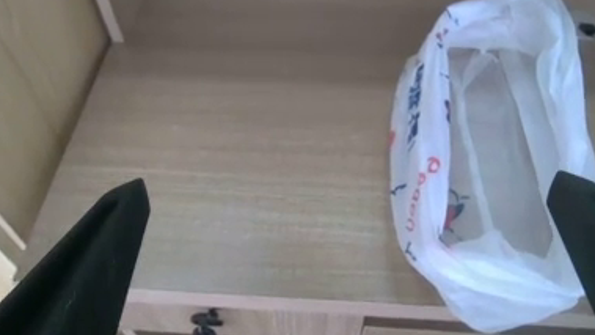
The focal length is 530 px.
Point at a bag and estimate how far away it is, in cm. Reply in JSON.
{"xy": [489, 132], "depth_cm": 55.0}
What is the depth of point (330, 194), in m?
0.51
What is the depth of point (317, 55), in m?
0.63
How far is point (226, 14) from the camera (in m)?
0.67
